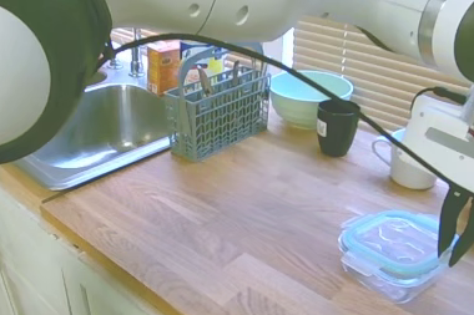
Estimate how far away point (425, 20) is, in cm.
42.6
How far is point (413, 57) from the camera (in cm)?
47.6
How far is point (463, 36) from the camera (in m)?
0.394
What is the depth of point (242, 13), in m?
0.309
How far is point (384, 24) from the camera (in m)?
0.481
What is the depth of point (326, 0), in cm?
45.0
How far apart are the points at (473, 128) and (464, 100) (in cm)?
3.7
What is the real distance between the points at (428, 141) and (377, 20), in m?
0.160
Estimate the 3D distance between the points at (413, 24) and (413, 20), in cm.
0.3
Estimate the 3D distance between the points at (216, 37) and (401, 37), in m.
0.218
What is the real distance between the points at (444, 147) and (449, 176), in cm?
3.3
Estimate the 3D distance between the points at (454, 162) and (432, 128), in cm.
4.6
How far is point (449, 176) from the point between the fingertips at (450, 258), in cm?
10.7
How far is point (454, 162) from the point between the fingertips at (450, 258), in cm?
12.4
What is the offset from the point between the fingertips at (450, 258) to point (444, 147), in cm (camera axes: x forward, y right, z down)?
-3.9, -2.4, -13.1
